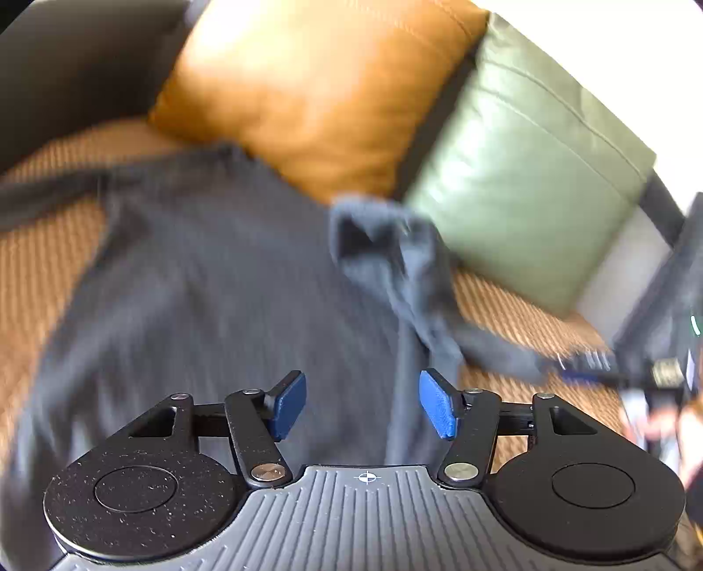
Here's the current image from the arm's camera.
Query: Depth of point [605, 297] from the viewer?
Options: 224.2 centimetres | 99.4 centimetres | 66.2 centimetres | 149.3 centimetres
Result: 66.2 centimetres
Query: camera to point [605, 247] distance pls
Options: 47.3 centimetres | 103.6 centimetres | 32.0 centimetres | 70.0 centimetres
Result: 47.3 centimetres
Query: In this picture, how far from the camera is point [252, 292]?
Options: 25.3 centimetres | 44.1 centimetres | 14.5 centimetres | 76.9 centimetres
Result: 25.3 centimetres
Query: I need to know: is point [180, 145] over 16 centimetres from the camera?
Options: No | Yes
Result: Yes
